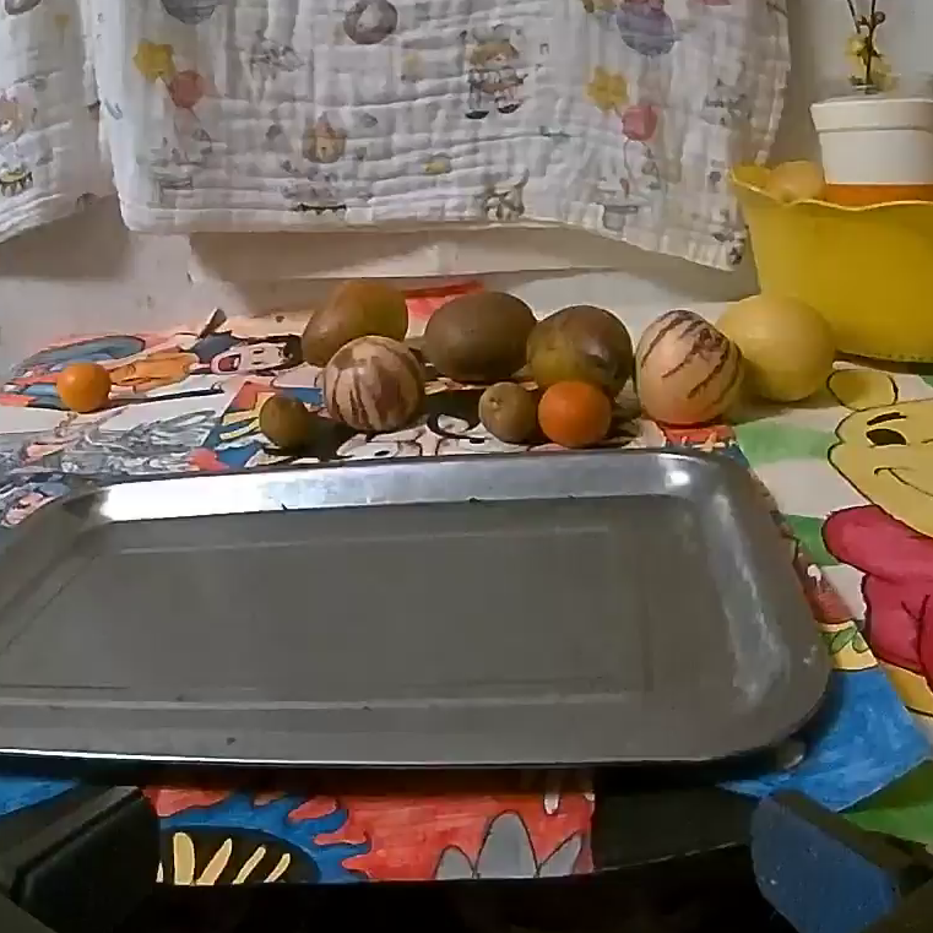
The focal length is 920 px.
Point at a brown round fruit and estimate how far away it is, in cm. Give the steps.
Pixel: (373, 380)
Edge pixels: (321, 384), (424, 384)
Size in the image = 424 - 321 = 103 px
True size: about 5.0 cm
Depth = focal length * true size / size in the image = 920 * 5.0 / 103 = 44.7 cm
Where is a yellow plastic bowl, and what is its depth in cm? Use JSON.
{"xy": [911, 281], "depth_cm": 41.7}
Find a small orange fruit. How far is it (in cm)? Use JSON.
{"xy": [578, 413], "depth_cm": 40.3}
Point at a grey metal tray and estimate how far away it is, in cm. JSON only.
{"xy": [591, 607], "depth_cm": 28.4}
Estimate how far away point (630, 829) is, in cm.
19.3
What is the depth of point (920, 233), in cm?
39.6
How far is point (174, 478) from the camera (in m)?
0.395
